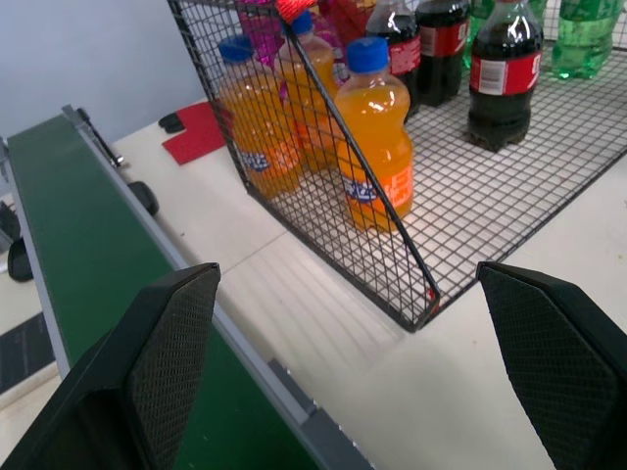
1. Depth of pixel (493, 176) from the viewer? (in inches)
14.6in.
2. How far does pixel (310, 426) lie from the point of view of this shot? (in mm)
172mm.
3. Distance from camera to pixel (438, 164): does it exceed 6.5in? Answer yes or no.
Yes.
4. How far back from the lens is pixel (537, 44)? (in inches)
12.9in.
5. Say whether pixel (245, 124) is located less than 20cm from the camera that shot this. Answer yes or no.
No.
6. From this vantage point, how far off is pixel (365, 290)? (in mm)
306mm.
